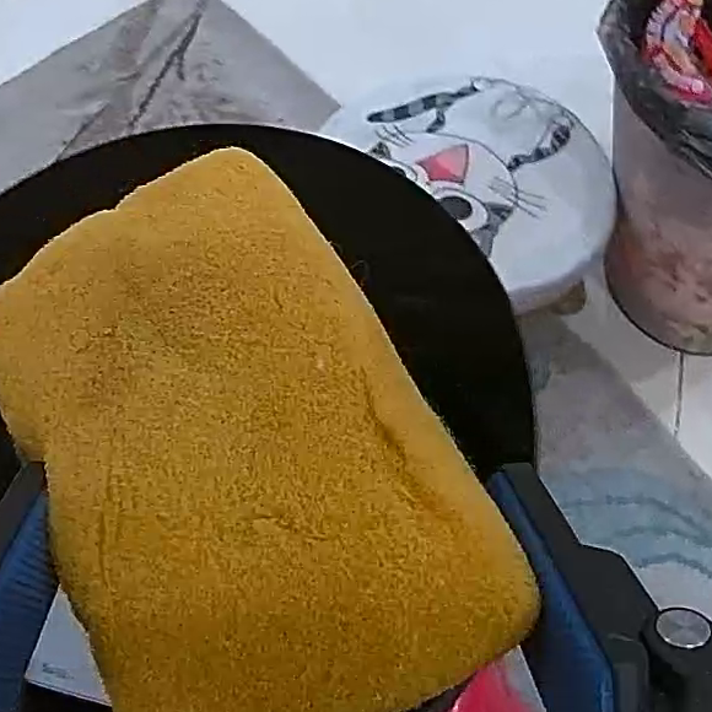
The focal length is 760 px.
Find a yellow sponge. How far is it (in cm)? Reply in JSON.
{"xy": [282, 557], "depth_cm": 9.4}
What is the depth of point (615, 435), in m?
0.607
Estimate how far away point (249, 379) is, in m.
0.108
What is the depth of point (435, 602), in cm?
8.7
